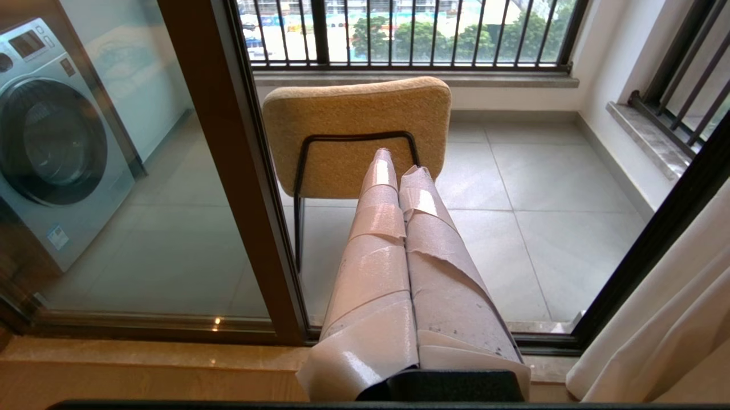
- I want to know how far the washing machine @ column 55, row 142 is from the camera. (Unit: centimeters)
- 75.0 centimeters
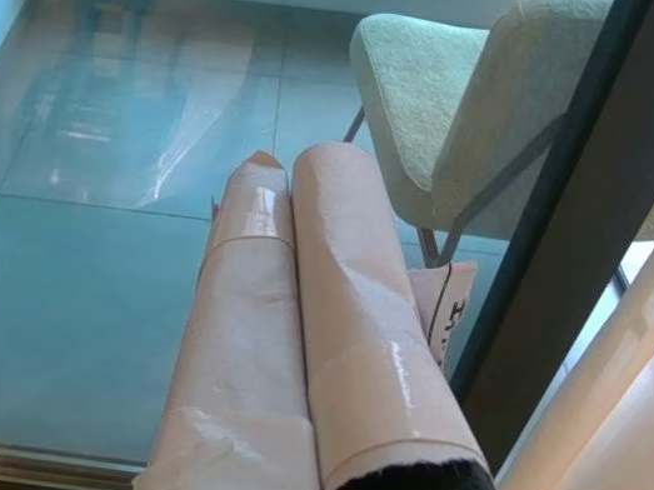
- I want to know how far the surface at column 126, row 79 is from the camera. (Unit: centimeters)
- 73.5 centimeters
